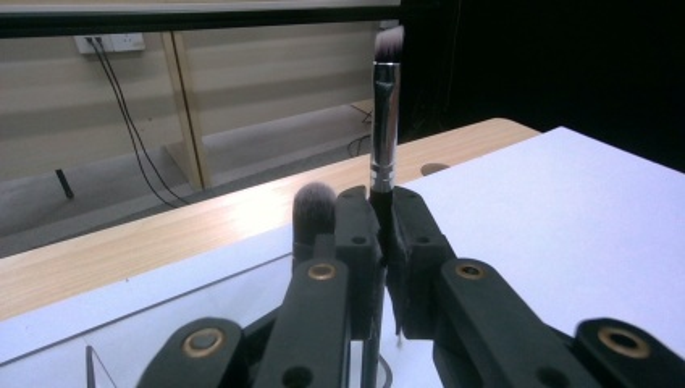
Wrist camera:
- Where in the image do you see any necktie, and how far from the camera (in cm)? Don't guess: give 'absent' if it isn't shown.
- absent
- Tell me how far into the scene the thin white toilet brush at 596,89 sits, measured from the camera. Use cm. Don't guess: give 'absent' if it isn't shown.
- absent
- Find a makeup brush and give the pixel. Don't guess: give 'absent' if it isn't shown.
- 385,122
